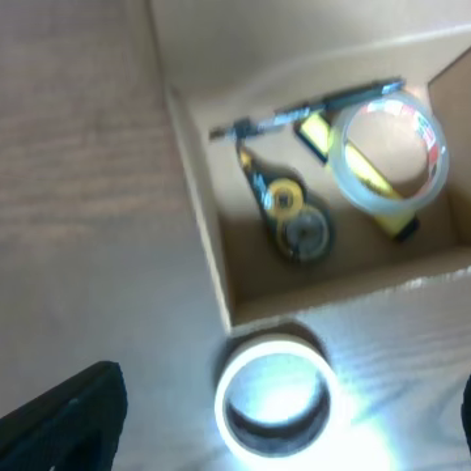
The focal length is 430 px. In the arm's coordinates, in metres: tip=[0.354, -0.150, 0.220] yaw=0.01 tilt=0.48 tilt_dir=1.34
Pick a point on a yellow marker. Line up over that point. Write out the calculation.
Yellow marker: pixel (399, 224)
Where the gripper would land: (253, 283)
Gap right in the picture ≈ 0.107 m
Gap up in the picture ≈ 0.045 m
Picture right, in the arm's axes = (cos(yaw), sin(yaw)) = (cos(0.01), sin(0.01)) = (1.000, 0.010)
Picture up, in the arm's axes = (-sin(yaw), cos(yaw)) = (-0.010, 1.000)
Move = gap right × picture right + gap up × picture up = 0.107 × (1.000, 0.010) + 0.045 × (-0.010, 1.000) = (0.107, 0.046) m
Goal = tip + move = (0.354, -0.150) + (0.107, 0.046) = (0.461, -0.104) m
Length of the move = √(0.107² + 0.046²) = 0.116 m
Lined up already (within 0.02 m)? 0.116 ≥ 0.02, so no
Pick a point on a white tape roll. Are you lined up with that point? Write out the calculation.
White tape roll: pixel (266, 446)
Where the gripper would land: (253, 283)
Gap right in the picture ≈ 0.010 m
Gap up in the picture ≈ -0.122 m
Picture right, in the arm's axes = (cos(yaw), sin(yaw)) = (cos(0.01), sin(0.01)) = (1.000, 0.010)
Picture up, in the arm's axes = (-sin(yaw), cos(yaw)) = (-0.010, 1.000)
Move = gap right × picture right + gap up × picture up = 0.010 × (1.000, 0.010) + (-0.122) × (-0.010, 1.000) = (0.011, -0.122) m
Goal = tip + move = (0.354, -0.150) + (0.011, -0.122) = (0.365, -0.272) m
Length of the move = √(0.011² + (-0.122)²) = 0.122 m
Lined up (within 0.02 m)? 0.122 ≥ 0.02, so no
